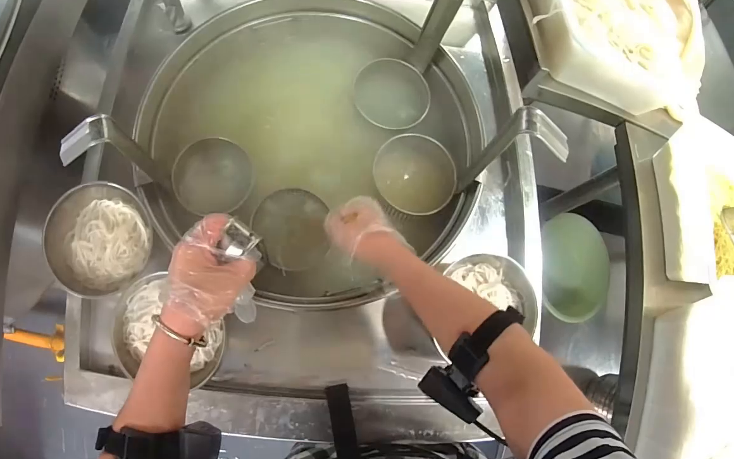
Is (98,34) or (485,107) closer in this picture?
(485,107)

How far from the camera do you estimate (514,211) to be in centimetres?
56.8

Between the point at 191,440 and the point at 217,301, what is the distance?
0.12 metres

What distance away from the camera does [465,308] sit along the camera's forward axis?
1.143 ft

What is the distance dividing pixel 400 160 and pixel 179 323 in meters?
0.44

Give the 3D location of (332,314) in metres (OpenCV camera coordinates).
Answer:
(-0.044, 0.114, 0.514)

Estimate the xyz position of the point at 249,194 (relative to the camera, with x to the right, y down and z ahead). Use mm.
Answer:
(-177, -55, 572)

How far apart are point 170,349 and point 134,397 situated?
55mm

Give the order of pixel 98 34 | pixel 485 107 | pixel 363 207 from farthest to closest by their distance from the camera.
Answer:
pixel 98 34 → pixel 485 107 → pixel 363 207

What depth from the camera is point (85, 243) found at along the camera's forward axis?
42.3 centimetres

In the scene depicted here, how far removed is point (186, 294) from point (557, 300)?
4.269 ft

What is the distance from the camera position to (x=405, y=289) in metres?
0.40

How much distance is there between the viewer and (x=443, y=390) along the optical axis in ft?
1.15

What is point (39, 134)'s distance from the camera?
0.56m

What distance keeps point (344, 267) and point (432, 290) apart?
4.56 inches

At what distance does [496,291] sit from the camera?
50.6 cm

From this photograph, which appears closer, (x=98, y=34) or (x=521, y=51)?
(x=521, y=51)

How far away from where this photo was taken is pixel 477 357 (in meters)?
0.32

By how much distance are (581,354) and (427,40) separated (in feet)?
3.81

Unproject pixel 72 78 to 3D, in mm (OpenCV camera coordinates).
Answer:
(-697, -402, 708)

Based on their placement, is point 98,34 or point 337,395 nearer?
point 337,395

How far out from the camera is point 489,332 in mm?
322

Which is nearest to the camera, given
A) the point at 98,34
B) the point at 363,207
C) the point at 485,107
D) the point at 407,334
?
the point at 363,207
